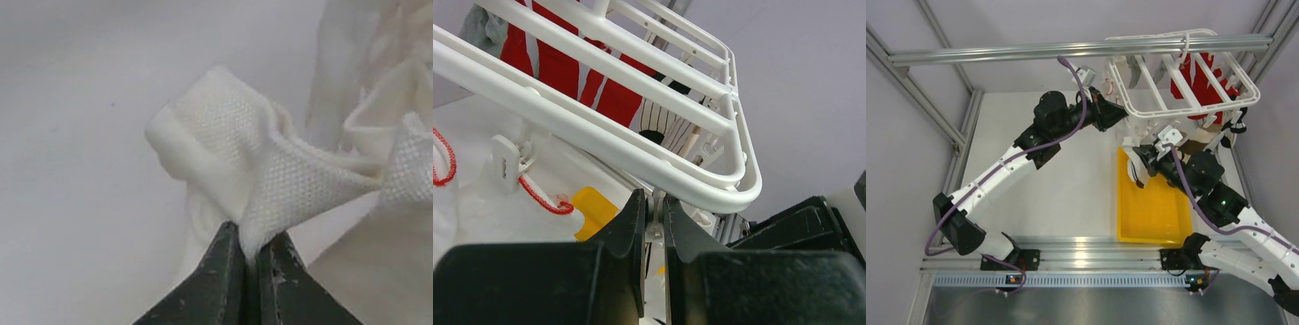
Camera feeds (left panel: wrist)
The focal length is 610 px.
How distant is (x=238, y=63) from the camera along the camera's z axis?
2.098 feet

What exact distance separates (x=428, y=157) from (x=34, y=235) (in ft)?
1.373

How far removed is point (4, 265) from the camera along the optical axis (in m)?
0.492

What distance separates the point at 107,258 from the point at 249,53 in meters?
0.273

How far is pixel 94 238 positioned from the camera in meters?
0.510

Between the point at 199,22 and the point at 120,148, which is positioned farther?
the point at 199,22

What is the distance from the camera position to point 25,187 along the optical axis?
1.754 ft

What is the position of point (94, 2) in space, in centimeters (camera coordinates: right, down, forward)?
(-13.3, -17.6, 67.7)

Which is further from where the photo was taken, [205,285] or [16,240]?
[16,240]

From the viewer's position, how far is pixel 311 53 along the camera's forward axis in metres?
0.656

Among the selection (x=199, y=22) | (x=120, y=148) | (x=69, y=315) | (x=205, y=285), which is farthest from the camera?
(x=199, y=22)

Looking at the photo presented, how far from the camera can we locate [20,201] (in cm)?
52.6

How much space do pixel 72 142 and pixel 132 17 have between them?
176mm

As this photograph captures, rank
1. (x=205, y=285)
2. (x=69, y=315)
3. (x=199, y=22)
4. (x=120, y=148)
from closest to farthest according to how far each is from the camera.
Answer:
(x=205, y=285) < (x=69, y=315) < (x=120, y=148) < (x=199, y=22)

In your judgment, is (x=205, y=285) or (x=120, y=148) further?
(x=120, y=148)

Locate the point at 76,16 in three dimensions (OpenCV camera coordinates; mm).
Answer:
(-148, -156, 661)

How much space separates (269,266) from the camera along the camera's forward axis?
11.2 centimetres

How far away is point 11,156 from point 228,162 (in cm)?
45.2

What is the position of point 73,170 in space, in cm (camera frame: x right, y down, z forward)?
(-12.4, 0.6, 54.7)

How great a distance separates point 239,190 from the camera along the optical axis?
13.7 cm

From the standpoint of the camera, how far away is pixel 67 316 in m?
0.470

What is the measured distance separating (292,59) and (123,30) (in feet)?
0.599

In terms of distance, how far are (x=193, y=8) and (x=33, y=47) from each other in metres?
0.177
